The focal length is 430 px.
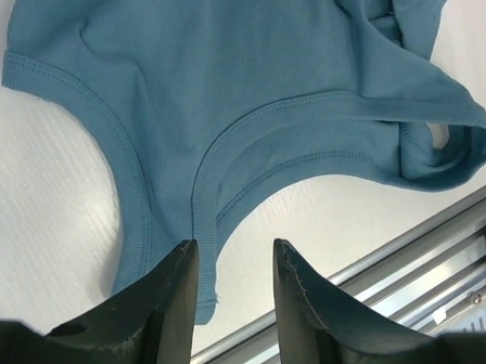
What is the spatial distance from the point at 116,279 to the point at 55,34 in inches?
6.02

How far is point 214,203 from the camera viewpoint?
0.286 metres

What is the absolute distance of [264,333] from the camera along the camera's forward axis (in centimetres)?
34.0

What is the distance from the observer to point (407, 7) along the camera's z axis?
0.946ft

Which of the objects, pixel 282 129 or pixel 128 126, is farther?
pixel 282 129

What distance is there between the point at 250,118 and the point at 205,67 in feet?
0.148

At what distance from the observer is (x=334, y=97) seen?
11.36 inches

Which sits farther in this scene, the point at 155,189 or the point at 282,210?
the point at 282,210

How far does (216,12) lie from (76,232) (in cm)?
16.0

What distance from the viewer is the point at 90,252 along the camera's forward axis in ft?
0.894

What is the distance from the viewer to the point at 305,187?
325mm

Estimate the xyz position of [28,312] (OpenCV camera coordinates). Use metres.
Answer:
(-0.138, 0.084, 0.265)

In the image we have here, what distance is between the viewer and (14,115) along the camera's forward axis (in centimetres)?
24.1

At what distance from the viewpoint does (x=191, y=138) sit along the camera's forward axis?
10.36 inches

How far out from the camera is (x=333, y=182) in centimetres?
33.4

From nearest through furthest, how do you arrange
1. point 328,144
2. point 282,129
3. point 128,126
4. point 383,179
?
1. point 128,126
2. point 282,129
3. point 328,144
4. point 383,179

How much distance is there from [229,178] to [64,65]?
0.125m

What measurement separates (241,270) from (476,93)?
0.835 feet

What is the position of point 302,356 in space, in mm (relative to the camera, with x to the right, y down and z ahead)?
(10, 30, 73)

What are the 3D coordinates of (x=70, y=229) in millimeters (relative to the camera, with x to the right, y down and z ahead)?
(-110, 30, 265)

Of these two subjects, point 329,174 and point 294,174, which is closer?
point 294,174

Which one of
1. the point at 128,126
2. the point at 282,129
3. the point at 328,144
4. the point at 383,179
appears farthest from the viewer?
the point at 383,179

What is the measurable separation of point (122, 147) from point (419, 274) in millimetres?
289
